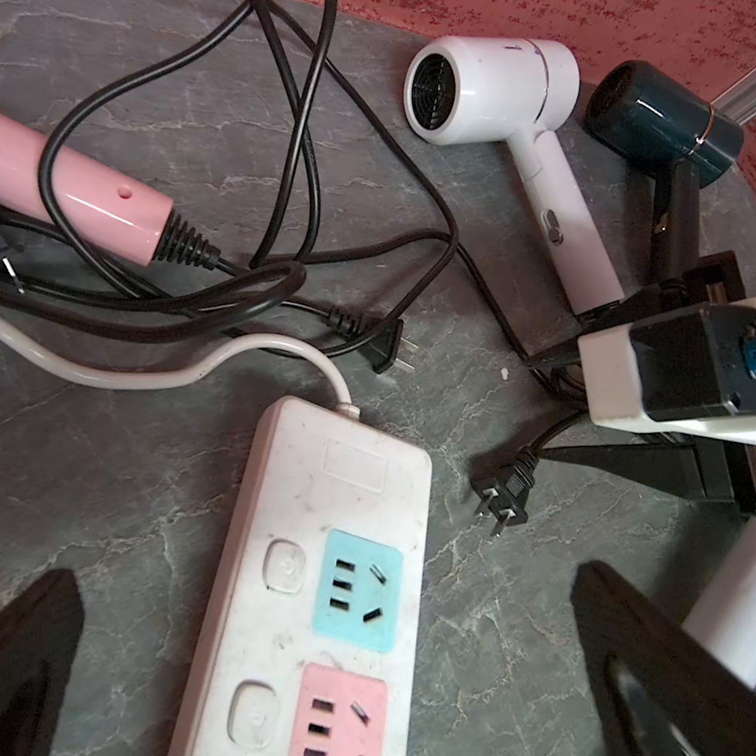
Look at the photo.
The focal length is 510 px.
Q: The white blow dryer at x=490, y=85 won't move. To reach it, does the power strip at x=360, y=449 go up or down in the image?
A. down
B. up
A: B
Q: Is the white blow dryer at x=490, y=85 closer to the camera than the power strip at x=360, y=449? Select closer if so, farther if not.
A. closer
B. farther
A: B
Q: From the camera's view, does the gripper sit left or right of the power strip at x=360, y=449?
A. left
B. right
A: A
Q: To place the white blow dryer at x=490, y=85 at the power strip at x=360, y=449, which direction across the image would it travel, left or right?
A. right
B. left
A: B
